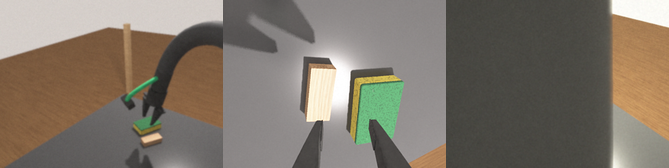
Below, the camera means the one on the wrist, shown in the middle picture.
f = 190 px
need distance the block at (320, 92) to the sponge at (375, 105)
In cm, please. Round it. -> The real-world distance between the block at (320, 92) and the sponge at (375, 105) is approximately 8 centimetres.
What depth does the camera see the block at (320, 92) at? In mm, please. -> Looking through the camera, the block at (320, 92) is about 247 millimetres away.
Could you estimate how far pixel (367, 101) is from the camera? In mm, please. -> The distance between the lens and pixel (367, 101) is 266 millimetres.
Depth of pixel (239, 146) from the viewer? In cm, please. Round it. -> Measured from the camera, pixel (239, 146) is 27 centimetres away.
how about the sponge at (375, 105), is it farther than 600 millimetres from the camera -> No.
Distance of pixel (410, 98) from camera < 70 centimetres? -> Yes.
